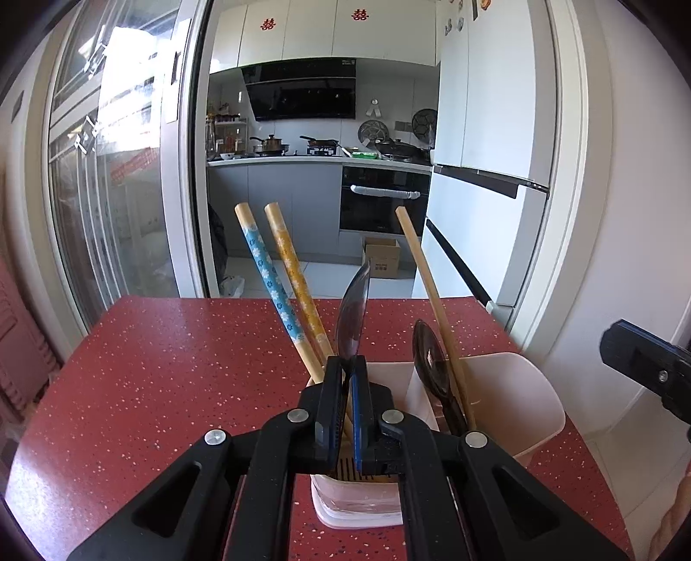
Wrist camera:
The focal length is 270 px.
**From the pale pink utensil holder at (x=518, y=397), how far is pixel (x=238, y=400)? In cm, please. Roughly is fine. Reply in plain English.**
Close to 28 cm.

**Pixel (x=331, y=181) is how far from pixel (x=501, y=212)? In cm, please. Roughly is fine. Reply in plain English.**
Approximately 138 cm.

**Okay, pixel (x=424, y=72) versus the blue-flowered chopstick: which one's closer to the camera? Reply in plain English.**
Pretty sure it's the blue-flowered chopstick.

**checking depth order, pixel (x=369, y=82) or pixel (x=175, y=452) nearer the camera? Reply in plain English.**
Pixel (x=175, y=452), by the look of it.

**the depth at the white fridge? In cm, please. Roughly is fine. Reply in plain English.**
58 cm from the camera.

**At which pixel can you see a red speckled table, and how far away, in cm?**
(x=151, y=367), 28 cm

